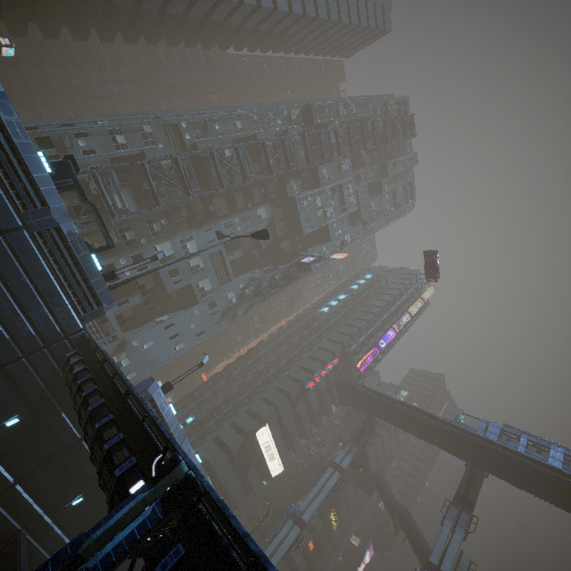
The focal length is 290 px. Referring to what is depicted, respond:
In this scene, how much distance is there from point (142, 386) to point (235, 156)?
29.7 metres

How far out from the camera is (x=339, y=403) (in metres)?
54.2

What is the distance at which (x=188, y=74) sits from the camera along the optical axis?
6062 centimetres

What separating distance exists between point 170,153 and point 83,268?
1937 cm

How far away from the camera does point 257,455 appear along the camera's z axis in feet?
147

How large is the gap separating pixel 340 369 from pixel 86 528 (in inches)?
1733

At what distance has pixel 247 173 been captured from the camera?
36.1m

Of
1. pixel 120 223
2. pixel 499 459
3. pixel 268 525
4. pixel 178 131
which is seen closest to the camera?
pixel 120 223

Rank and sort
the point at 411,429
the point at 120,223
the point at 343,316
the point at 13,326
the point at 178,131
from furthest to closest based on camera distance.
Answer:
the point at 343,316, the point at 411,429, the point at 178,131, the point at 120,223, the point at 13,326

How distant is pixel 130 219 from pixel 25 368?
17.8 metres

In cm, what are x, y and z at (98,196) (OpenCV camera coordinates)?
(-1745, -829, 2666)

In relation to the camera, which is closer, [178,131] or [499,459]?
[178,131]

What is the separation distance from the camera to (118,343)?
30.6 m

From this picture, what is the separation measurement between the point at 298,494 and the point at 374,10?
91825mm

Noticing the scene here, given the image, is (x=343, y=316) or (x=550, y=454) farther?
(x=343, y=316)

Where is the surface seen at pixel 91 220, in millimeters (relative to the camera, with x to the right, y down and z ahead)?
(-18086, -6029, 26609)

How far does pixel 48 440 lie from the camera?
16.0m

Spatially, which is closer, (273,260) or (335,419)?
(273,260)

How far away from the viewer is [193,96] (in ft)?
209

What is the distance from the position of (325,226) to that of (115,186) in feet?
101

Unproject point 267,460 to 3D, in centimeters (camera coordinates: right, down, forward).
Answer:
(-283, 2715, 4422)

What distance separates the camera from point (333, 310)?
62.6 meters

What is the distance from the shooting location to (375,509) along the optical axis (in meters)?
77.1
